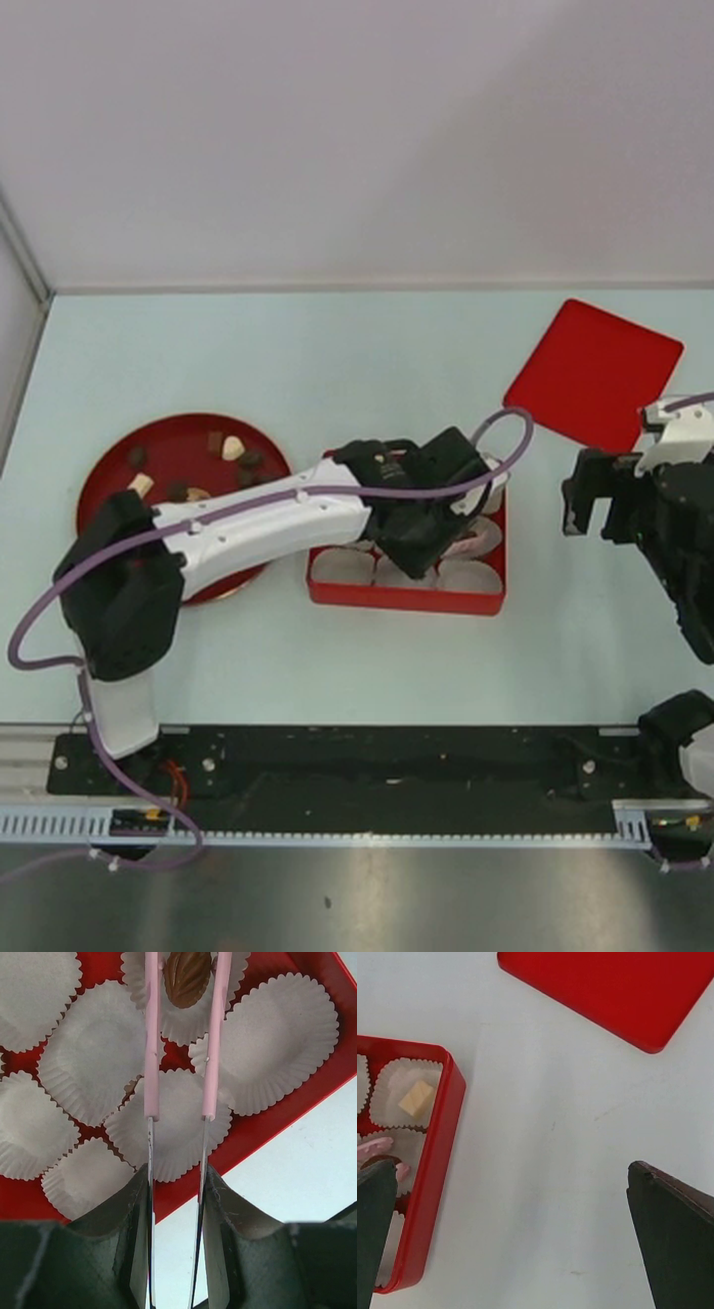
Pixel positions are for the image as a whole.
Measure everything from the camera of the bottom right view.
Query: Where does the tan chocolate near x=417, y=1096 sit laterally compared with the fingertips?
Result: 8.7 centimetres left
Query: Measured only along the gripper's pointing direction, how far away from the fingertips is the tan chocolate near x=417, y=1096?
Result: Approximately 17.2 centimetres
